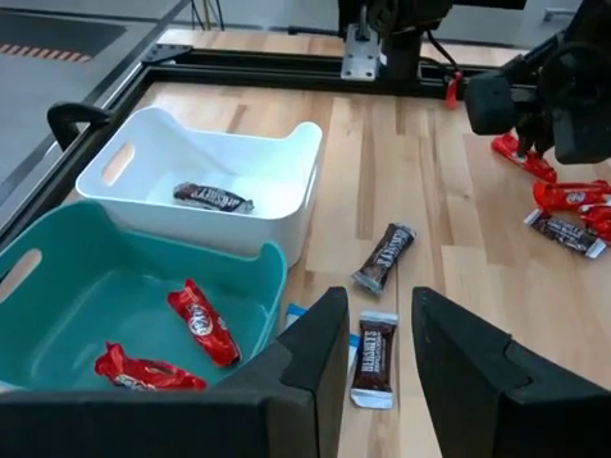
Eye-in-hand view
Where's the teal basket at column 24, row 342 relative to you, gripper frame, all three ways? Answer in a sentence.
Measured from the fingertips in the gripper frame, the teal basket at column 24, row 342 lies 25.4 centimetres to the left, 13.1 centimetres down and 16.9 centimetres forward.
What is the forward (approach-axis) distance from the jaw tips to the white basket at column 264, row 169? Answer in a sentence.
To be level with the white basket at column 264, row 169, the gripper must still advance 35.4 centimetres.
